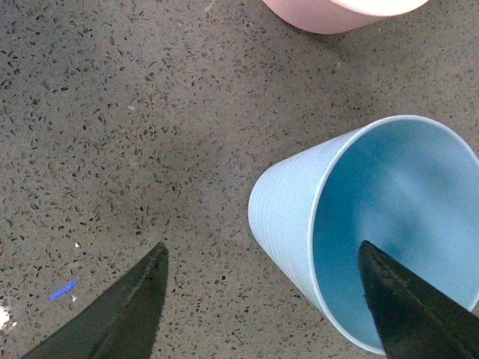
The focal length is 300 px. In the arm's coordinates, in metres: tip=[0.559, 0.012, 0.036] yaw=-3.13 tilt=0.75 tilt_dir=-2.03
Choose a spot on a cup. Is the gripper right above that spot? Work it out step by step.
Cup: pixel (393, 183)
Where the gripper would land: (263, 249)
Gap right in the image ~ 0.066 m
Gap up in the image ~ 0.027 m
Image right, in the arm's axes = (cos(yaw), sin(yaw)) = (cos(-3.13), sin(-3.13)) = (-1.000, -0.012)
Image up, in the arm's axes = (-sin(yaw), cos(yaw)) = (0.012, -1.000)
Move = gap right * image right + gap up * image up = 0.066 * (-1.000, -0.012) + 0.027 * (0.012, -1.000) = (-0.066, -0.028) m
Goal = tip + move = (0.559, 0.012) + (-0.066, -0.028) = (0.493, -0.016) m
Length of the move = sqrt((-0.066)**2 + (-0.028)**2) = 0.072 m
Lined up (within 0.02 m)? 0.072 >= 0.02, so no
